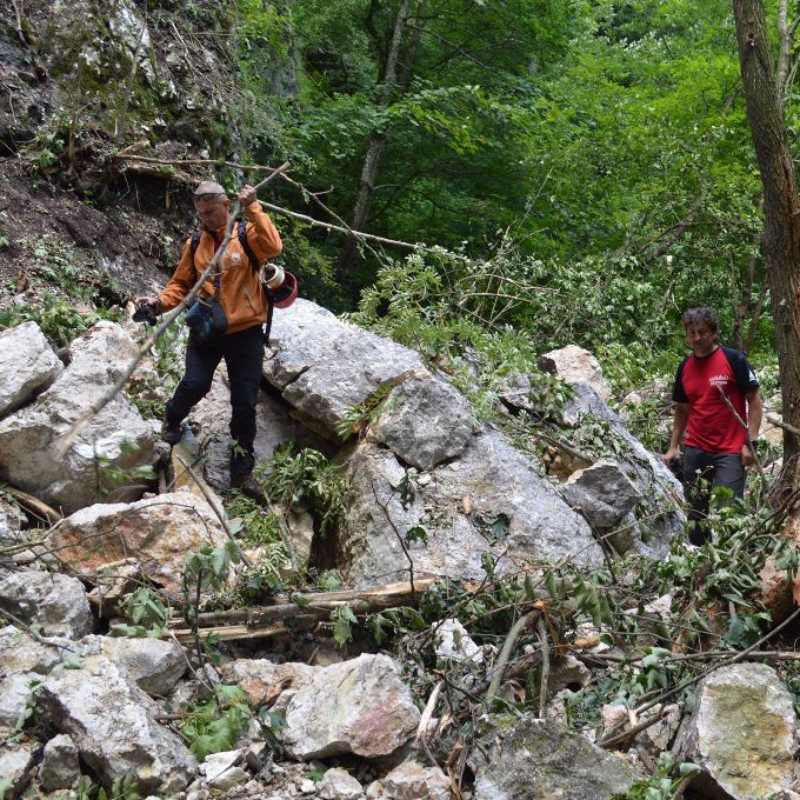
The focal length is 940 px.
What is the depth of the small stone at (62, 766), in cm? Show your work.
Edges: (59, 734), (59, 790)
True size ≈ 20.1 cm
Size in the image = 790 - 734 = 56 px
Depth = focal length * true size / size in the image = 940 * 20.1 / 56 = 337.4 cm
